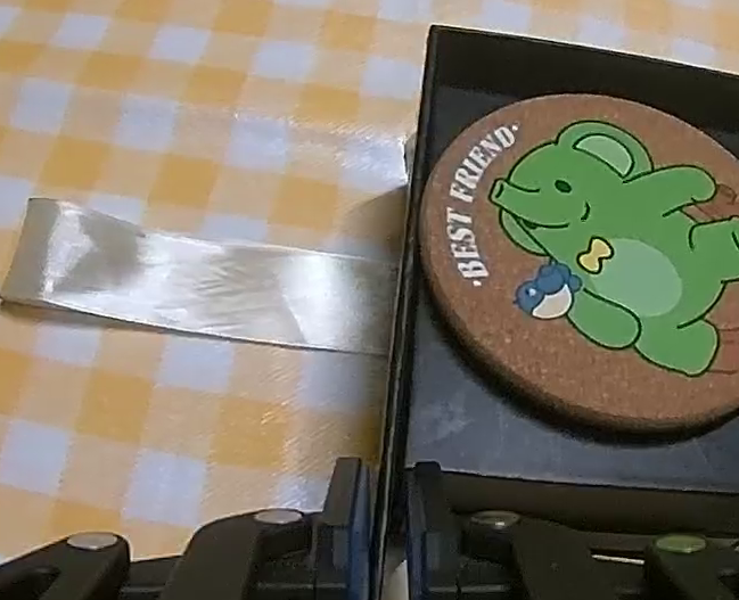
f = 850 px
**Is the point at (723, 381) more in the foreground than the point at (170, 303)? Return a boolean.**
true

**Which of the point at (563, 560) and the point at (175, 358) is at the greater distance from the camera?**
the point at (175, 358)

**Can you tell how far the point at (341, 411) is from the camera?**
~23.3 cm

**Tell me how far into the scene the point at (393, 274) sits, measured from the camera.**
~25.4 cm

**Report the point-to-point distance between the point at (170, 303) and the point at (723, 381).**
~15.2 cm

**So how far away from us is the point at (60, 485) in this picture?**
~21.6 cm

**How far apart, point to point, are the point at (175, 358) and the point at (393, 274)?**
~6.9 cm

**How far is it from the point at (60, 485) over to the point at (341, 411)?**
~8.0 cm

